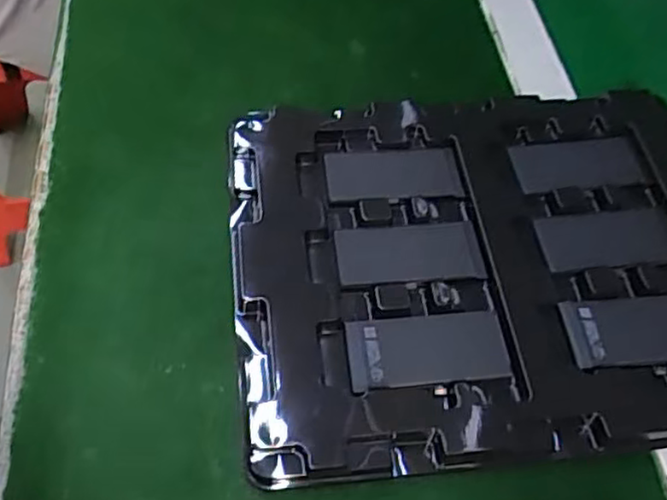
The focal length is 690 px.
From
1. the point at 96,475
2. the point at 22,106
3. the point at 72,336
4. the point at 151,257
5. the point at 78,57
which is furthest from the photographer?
the point at 22,106

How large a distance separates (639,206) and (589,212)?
30 millimetres

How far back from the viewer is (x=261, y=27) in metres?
0.475

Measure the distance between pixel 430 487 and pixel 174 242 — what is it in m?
0.182

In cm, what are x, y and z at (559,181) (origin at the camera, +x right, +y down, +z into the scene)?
(13.0, -3.9, 39.3)

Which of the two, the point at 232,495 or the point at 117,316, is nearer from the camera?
the point at 232,495

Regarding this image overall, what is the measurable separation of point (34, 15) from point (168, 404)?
597 mm

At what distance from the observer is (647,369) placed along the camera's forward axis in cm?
33.3

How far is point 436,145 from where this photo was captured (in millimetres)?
407

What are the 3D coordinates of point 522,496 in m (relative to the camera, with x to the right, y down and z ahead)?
(0.084, 0.110, 0.306)

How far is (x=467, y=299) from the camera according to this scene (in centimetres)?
35.0

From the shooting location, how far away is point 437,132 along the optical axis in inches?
16.11

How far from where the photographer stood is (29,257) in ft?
1.181

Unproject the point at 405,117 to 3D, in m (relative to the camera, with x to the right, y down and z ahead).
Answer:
(0.043, -0.080, 0.411)

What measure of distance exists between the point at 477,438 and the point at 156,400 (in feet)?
0.484

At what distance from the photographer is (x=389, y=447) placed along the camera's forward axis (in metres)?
0.304

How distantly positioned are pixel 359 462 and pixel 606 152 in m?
0.239

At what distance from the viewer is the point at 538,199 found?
388mm

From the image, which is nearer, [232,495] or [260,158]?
[232,495]

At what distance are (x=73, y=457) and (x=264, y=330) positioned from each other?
0.102m

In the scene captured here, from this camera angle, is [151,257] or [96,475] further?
[151,257]

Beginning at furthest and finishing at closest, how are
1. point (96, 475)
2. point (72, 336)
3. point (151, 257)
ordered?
point (151, 257) → point (72, 336) → point (96, 475)

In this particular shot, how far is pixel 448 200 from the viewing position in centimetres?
38.8
